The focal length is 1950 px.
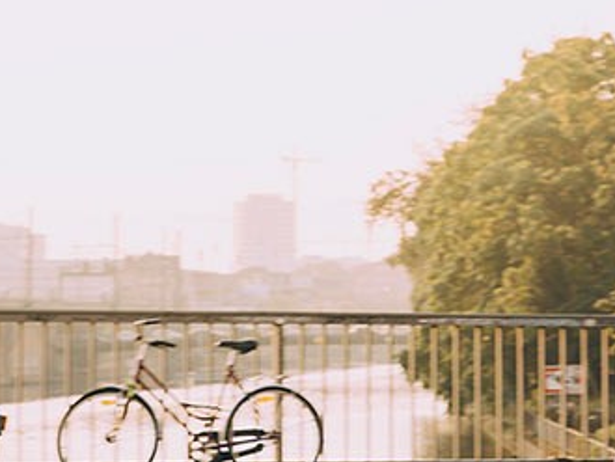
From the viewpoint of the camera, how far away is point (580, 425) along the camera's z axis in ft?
42.8

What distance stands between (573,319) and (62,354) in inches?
145

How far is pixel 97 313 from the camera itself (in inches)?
540

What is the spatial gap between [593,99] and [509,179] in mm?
4476

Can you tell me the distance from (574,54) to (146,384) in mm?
52198

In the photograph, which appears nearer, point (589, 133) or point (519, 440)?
point (519, 440)

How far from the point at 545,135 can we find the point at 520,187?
2223mm

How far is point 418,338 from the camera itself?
14029mm

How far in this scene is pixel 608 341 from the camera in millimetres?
14148

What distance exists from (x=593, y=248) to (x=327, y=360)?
4769 cm

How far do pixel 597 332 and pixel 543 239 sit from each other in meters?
46.9

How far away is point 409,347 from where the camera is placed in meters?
14.1

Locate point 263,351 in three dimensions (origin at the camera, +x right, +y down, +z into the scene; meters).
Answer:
(-0.31, 0.86, 14.16)

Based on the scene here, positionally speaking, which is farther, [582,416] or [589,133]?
[589,133]

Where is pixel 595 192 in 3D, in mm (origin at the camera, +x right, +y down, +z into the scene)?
(9093, -1197, 61169)

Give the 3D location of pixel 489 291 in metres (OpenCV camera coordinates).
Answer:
(5.91, 1.98, 63.28)

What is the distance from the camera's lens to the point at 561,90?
2547 inches

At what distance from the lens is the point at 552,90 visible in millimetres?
64848

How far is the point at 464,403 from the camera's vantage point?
15.1m

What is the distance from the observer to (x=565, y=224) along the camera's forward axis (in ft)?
204

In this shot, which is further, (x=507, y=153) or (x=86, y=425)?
(x=507, y=153)
